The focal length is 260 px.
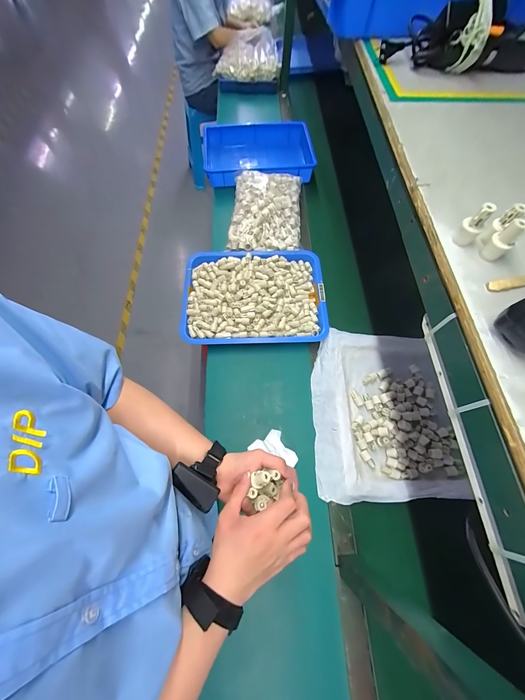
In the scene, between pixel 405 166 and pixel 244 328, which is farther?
pixel 244 328

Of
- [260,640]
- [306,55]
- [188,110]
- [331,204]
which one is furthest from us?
[188,110]

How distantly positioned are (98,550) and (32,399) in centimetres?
12.6

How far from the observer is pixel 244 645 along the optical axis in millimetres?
506

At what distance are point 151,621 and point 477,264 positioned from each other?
50.3 cm

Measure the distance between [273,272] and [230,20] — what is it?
2139 mm

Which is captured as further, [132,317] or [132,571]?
[132,317]

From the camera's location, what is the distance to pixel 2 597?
0.136 meters

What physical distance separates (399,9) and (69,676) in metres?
1.012

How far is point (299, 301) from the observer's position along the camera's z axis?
82.2 cm

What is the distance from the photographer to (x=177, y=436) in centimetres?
37.3

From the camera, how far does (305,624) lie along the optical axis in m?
0.506

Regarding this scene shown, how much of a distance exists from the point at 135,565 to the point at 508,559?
338 mm

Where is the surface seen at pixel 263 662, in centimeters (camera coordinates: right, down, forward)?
(0.1, 61.8, 48.1)

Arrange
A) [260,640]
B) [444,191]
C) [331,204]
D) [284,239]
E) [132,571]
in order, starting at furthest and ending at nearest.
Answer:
[331,204] → [284,239] → [260,640] → [444,191] → [132,571]

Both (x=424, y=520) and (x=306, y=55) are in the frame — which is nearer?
(x=424, y=520)

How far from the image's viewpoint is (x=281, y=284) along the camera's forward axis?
82.7 centimetres

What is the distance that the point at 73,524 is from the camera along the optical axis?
0.176m

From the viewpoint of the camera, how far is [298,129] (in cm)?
113.8

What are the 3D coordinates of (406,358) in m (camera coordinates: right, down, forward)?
(0.422, 0.028, 0.757)

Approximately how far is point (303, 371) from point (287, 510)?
18.11 inches

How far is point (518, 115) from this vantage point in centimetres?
43.3

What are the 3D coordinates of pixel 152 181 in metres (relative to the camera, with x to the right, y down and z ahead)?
(-0.886, -1.345, 2.138)
